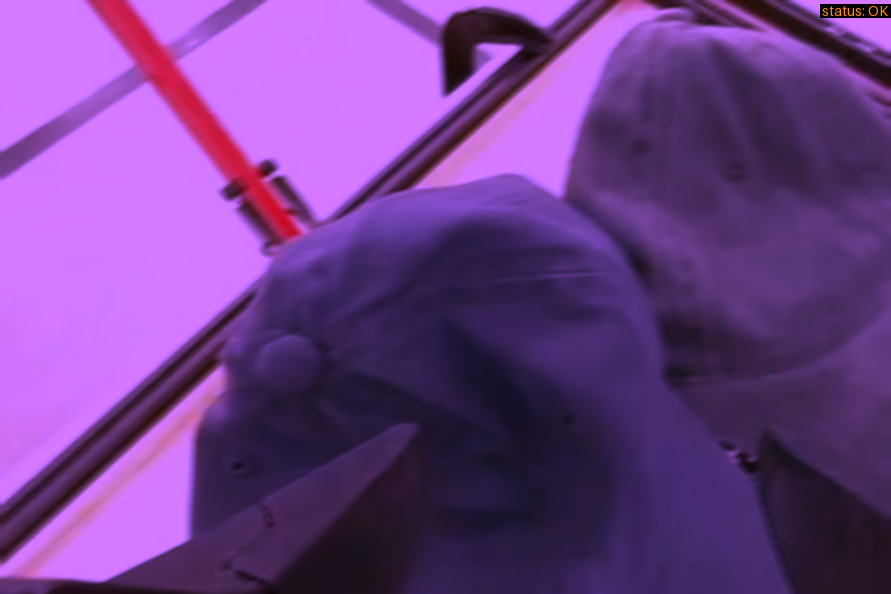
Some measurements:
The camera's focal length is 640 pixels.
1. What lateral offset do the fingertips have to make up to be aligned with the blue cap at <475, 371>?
24mm left.
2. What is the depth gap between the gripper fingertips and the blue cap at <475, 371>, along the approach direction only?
~45mm.
